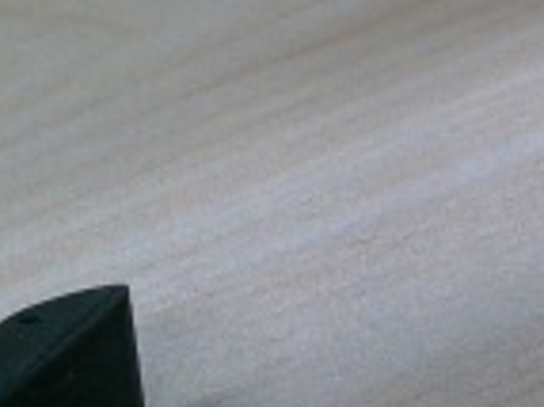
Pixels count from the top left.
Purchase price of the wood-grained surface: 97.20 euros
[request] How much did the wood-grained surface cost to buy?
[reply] The wood-grained surface cost 97.20 euros.
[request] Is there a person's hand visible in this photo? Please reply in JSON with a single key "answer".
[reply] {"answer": "no"}
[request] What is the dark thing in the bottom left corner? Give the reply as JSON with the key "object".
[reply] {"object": "black part, probably a gripper finger"}
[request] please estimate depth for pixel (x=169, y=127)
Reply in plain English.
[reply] The depth is 170 mm.
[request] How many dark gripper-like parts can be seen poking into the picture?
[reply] Just one
